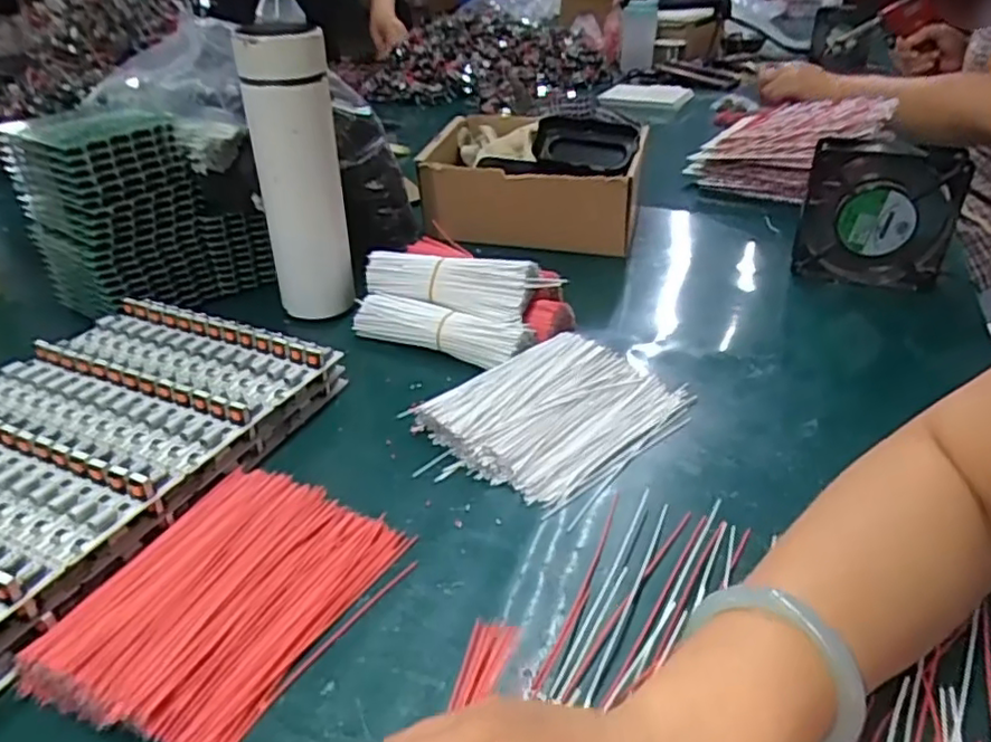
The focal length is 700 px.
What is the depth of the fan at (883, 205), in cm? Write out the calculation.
Edge pixels: (802, 204), (956, 229)
Physical size ≈ 13.7 cm
Size in pixels = √((956 − 802)² + (229 − 204)²) = 156 px
Distance from the camera = focal length × physical size ÷ size in pixels = 700 × 13.7 ÷ 156 = 61.5 cm
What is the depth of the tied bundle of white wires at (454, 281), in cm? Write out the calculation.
Edge pixels: (366, 270), (566, 282)
Physical size ≈ 16.3 cm
Size in pixels = √((566 − 366)² + (282 − 270)²) = 200 px
Distance from the camera = focal length × physical size ÷ size in pixels = 700 × 16.3 ÷ 200 = 57.0 cm
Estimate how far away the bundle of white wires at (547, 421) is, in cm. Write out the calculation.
Edge pixels: (416, 475), (636, 365)
Physical size ≈ 16.6 cm
Size in pixels = √((636 − 416)² + (475 − 365)²) = 246 px
Distance from the camera = focal length × physical size ÷ size in pixels = 700 × 16.6 ÷ 246 = 47.2 cm
